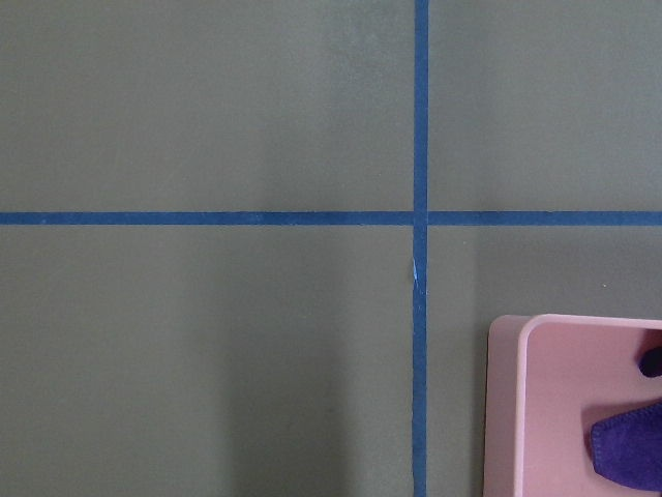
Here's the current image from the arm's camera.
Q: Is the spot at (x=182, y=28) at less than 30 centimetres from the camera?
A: nope
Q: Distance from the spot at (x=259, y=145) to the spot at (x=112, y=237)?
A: It comes to 13.3 centimetres.
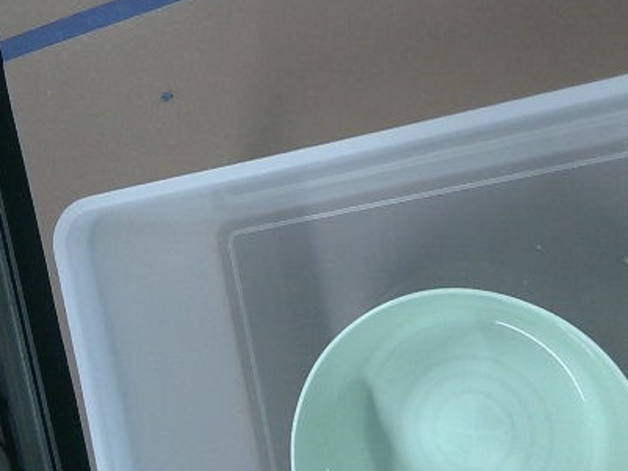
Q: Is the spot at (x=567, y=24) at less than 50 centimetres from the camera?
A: yep
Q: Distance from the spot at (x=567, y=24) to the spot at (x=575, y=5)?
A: It comes to 0.7 centimetres.
